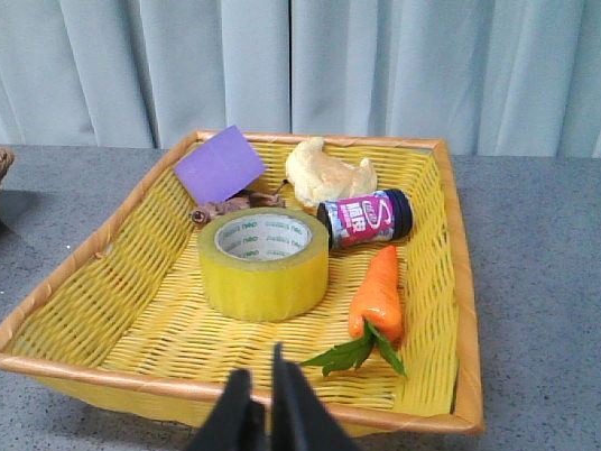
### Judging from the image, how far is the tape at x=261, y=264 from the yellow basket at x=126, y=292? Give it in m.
Around 0.12 m.

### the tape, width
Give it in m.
Around 0.10 m.

